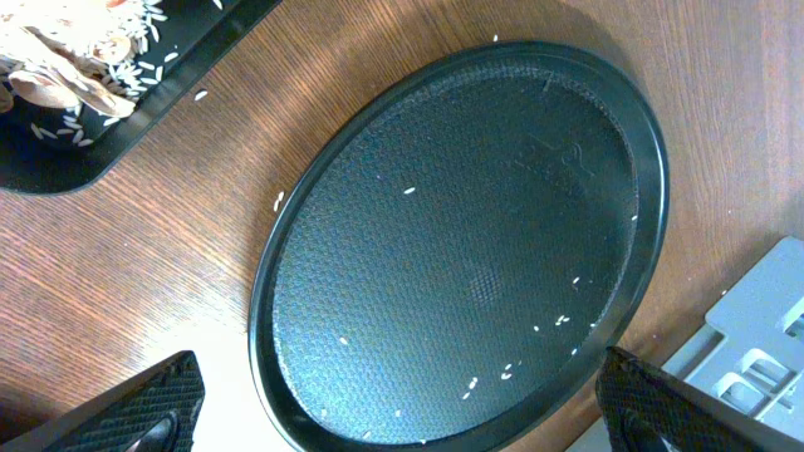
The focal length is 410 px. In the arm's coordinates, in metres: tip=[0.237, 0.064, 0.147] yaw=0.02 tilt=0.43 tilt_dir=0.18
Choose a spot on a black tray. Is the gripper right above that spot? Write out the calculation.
Black tray: pixel (45, 167)
Spot straight below the gripper: (292, 195)
Gap right in the image ≈ -0.100 m
Gap up in the image ≈ 0.025 m
Image right, in the arm's axes = (cos(yaw), sin(yaw)) = (cos(0.02), sin(0.02)) = (1.000, 0.020)
Image up, in the arm's axes = (-sin(yaw), cos(yaw)) = (-0.020, 1.000)
Move = gap right × image right + gap up × image up = -0.100 × (1.000, 0.020) + 0.025 × (-0.020, 1.000) = (-0.101, 0.023) m
Target = tip + move = (0.237, 0.064) + (-0.101, 0.023) = (0.136, 0.087) m
Length of the move = √((-0.101)² + 0.023²) = 0.104 m
Lined up (within 0.02 m)? 0.104 ≥ 0.02, so no
